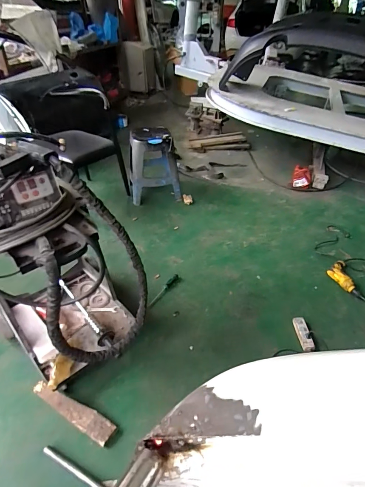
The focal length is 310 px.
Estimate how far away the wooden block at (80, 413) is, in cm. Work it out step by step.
Endpoints: (37, 383), (110, 437)
Real span: about 34.2 cm
Apparent span = sqrt((110 - 37)^2 + (437 - 383)^2) = 91 px
Depth = focal length * real span / apparent span = 310 * 34.2 / 91 = 116.5 cm
